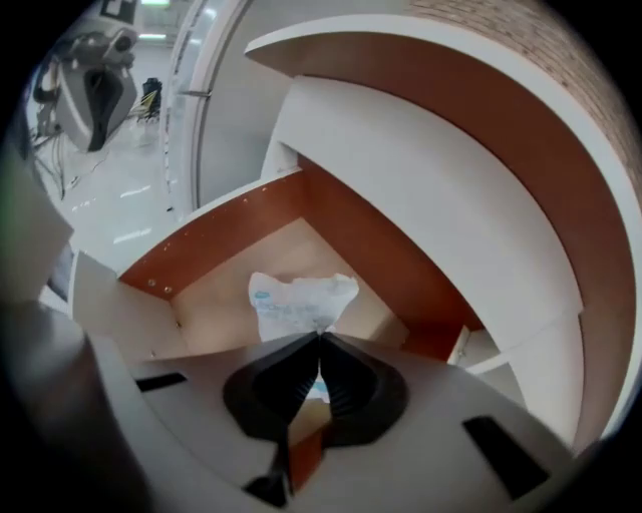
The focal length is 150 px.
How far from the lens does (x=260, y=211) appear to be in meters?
0.20

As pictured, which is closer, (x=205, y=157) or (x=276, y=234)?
(x=276, y=234)

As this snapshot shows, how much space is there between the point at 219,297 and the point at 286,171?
0.20m

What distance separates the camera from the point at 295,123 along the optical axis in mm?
123

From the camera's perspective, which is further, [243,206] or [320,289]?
[243,206]

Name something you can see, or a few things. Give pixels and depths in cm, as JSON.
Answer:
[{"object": "open drawer", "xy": [226, 237], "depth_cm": 18.9}]

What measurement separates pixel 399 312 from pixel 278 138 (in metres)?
0.28

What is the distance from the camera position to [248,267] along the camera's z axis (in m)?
0.22

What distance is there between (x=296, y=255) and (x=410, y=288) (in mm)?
171

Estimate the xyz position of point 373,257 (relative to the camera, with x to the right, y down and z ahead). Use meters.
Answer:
(0.067, -0.003, 0.191)

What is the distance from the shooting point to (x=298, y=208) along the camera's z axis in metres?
0.25

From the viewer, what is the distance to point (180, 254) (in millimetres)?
151

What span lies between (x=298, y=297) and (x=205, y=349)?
0.601 ft

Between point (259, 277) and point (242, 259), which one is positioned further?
point (242, 259)

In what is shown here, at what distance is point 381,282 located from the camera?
0.21m

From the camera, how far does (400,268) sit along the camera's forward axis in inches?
6.40

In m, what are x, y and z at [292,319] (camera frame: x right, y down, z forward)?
(-0.025, 0.051, 0.124)

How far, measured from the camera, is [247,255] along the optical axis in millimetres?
228
